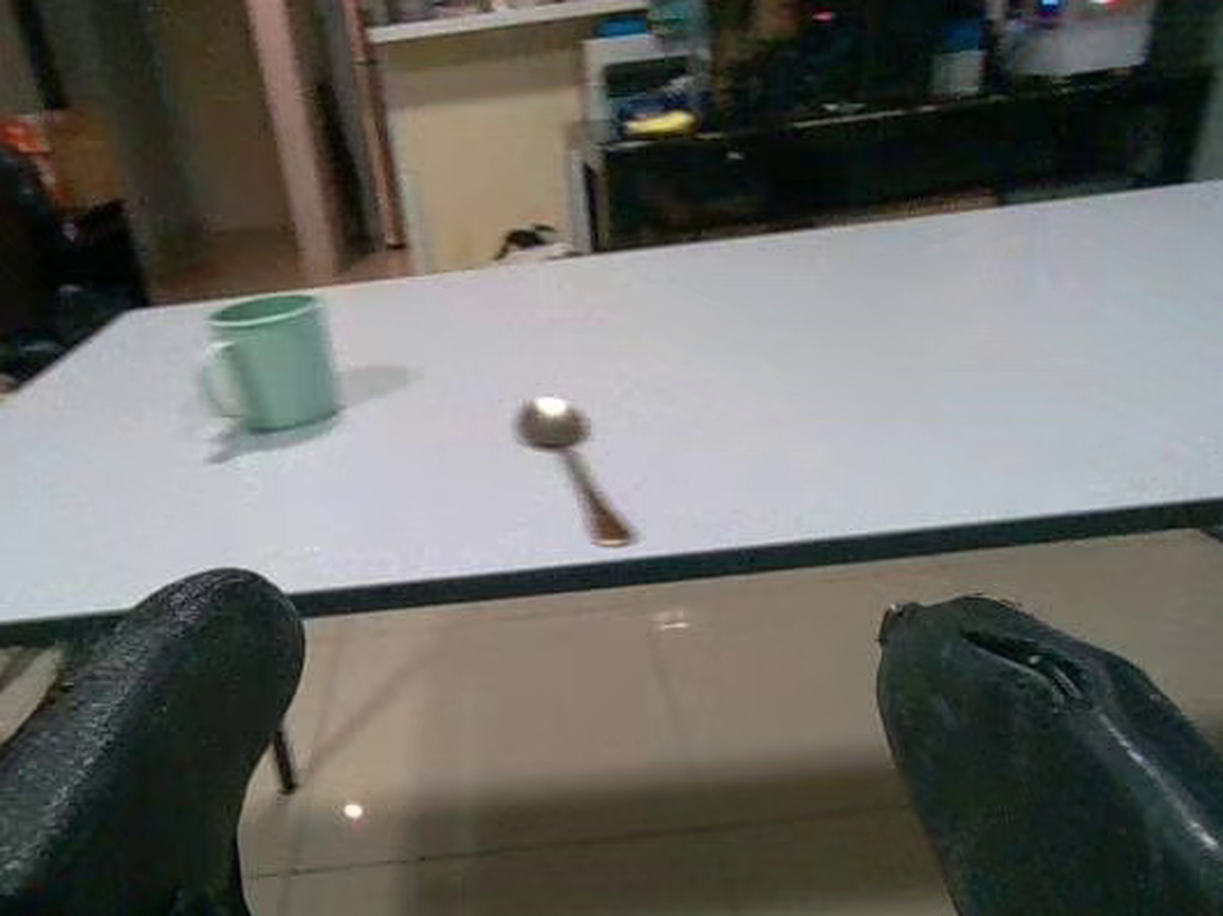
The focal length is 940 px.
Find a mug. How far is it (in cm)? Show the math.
Location: (273, 363)
Edge pixels: (204, 374), (330, 356)
Span in the image = √((330 - 204)² + (374 - 356)²) = 127 px
True span ≈ 8.1 cm
Distance from the camera = focal length × true span / span in the image = 940 × 8.1 / 127 = 60.0 cm
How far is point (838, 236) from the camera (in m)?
0.935
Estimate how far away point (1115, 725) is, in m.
0.069
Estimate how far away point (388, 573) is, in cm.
44.8
